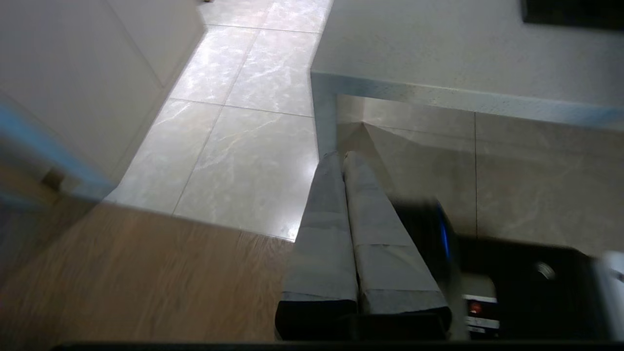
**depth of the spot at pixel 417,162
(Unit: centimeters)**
134.7 cm

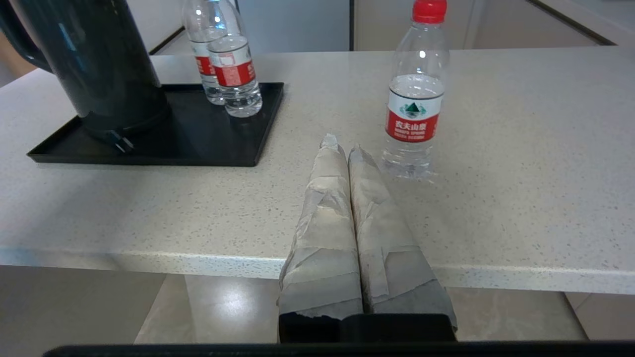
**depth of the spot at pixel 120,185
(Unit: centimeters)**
43.5 cm

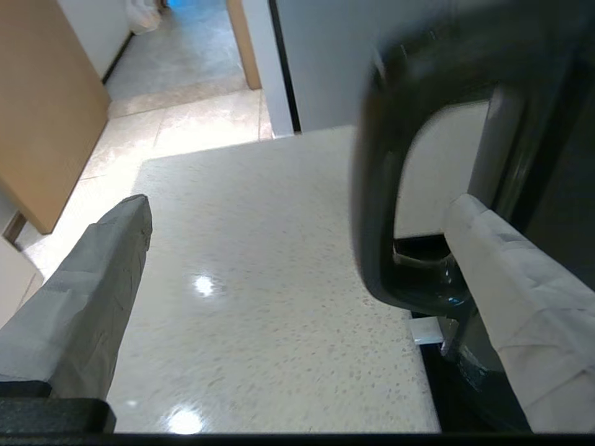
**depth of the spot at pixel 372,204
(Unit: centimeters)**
18.0 cm

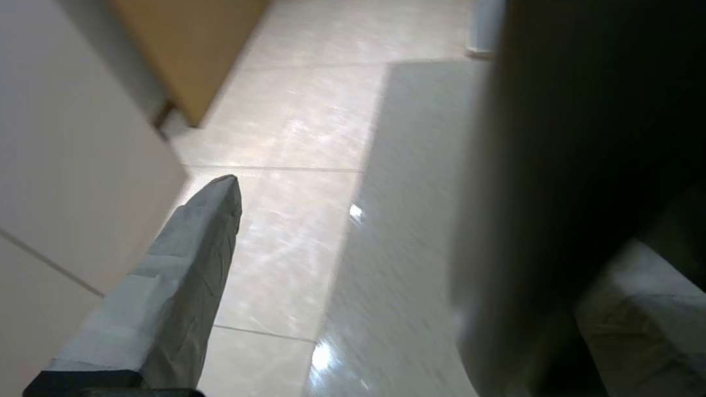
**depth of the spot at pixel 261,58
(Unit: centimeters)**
216.8 cm

